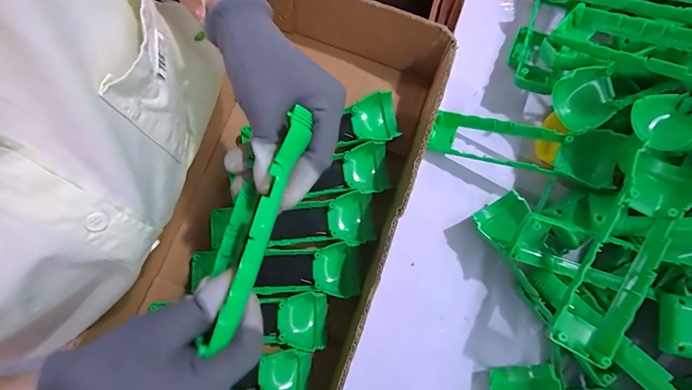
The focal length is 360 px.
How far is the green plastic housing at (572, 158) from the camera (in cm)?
33.8
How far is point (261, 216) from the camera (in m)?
0.212
